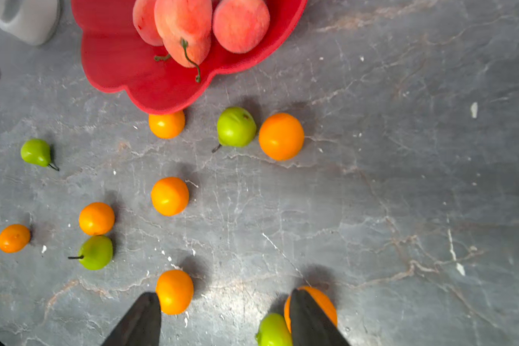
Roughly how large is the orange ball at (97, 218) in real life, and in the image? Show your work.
True size ~ 3.3 cm
Endpoints: (79, 218), (114, 218)
Size in the image = 114 - 79 = 35 px
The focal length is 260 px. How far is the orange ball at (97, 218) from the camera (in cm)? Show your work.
Distance = focal length * true size / size in the image = 260 * 3.3 / 35 = 24.5 cm
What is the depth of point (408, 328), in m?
0.16
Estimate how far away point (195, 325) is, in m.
0.22
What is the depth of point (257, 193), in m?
0.21
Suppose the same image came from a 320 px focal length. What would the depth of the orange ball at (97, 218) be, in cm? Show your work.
Distance = focal length * true size / size in the image = 320 * 3.3 / 35 = 30.2 cm
